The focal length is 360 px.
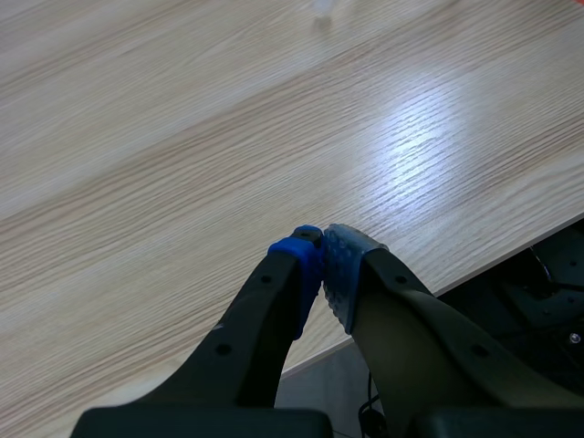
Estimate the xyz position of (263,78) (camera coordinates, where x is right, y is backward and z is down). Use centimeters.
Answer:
(-2.6, -29.9, -12.5)

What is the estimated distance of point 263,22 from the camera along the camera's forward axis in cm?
33.4

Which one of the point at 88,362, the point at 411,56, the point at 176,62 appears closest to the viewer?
the point at 88,362

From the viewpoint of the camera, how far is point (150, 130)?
11.75 inches

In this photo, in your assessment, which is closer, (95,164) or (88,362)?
(88,362)

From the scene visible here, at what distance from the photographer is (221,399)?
0.053 m

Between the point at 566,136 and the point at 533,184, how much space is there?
4.2 cm

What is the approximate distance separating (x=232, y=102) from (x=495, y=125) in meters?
0.196

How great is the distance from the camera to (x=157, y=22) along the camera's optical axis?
0.370 metres

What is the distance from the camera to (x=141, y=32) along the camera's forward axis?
36.8 centimetres

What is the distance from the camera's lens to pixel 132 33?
37.1 cm

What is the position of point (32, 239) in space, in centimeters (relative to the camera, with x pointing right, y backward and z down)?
(-20.0, -27.1, 1.0)

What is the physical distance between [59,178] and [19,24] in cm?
27.7

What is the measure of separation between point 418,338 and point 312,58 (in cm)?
27.9

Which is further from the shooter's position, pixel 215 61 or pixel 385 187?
pixel 215 61

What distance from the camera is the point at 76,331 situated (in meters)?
0.229

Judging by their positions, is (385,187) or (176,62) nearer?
(385,187)

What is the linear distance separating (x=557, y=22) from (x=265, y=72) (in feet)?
0.732

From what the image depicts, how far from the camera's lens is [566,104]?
230 millimetres

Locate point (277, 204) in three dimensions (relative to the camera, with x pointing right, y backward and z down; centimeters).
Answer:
(-1.1, -24.1, -1.5)

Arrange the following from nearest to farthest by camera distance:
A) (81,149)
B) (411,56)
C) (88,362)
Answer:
(88,362) < (411,56) < (81,149)

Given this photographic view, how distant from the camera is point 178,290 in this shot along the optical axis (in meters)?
0.228

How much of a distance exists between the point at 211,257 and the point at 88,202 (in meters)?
0.120
